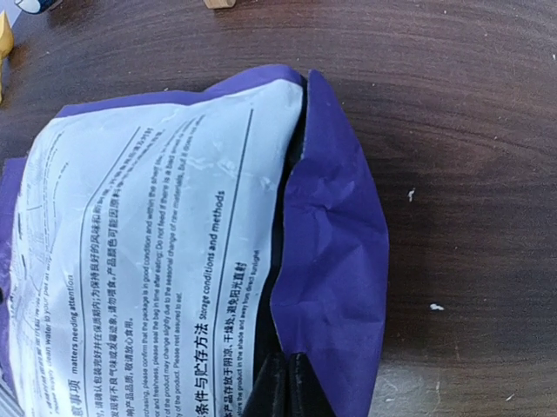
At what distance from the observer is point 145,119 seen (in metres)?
0.10

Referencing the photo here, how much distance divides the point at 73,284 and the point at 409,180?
17.2 centimetres

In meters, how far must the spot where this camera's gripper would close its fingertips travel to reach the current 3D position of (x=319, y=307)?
0.02

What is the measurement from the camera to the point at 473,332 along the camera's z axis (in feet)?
0.46

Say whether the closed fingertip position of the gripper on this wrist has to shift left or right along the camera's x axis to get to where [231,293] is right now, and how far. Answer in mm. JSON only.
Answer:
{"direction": "left", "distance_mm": 17}

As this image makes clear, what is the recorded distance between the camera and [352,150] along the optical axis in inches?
4.15

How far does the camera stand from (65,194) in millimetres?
90

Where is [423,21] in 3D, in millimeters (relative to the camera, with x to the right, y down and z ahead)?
(109, -144, 180)

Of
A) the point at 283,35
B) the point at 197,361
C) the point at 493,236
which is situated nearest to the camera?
the point at 197,361

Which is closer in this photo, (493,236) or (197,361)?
(197,361)

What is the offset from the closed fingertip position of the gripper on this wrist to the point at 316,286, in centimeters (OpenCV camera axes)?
(0.9, -2.9, 0.1)

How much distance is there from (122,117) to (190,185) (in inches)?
2.13

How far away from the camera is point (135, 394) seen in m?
0.07

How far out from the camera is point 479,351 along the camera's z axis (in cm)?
13.8

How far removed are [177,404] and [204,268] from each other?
47 mm

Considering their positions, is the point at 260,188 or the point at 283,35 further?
the point at 283,35

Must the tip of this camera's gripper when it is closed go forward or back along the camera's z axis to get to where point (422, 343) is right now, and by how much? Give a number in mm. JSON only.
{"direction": "forward", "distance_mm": 55}

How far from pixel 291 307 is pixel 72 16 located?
0.47 metres

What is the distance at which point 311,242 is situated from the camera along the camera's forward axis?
9.4cm

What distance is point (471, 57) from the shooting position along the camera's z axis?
0.552 feet

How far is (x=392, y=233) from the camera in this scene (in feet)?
0.53

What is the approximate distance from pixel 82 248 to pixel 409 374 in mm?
177

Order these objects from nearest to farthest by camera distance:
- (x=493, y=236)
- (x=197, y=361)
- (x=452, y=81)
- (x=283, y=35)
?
(x=197, y=361), (x=493, y=236), (x=452, y=81), (x=283, y=35)

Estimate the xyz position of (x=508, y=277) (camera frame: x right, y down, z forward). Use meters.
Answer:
(0.140, 0.044, 0.142)

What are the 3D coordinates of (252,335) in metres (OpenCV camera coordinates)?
(-0.009, 0.040, 0.086)

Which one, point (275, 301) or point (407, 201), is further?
point (407, 201)

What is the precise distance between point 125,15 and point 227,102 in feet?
0.92
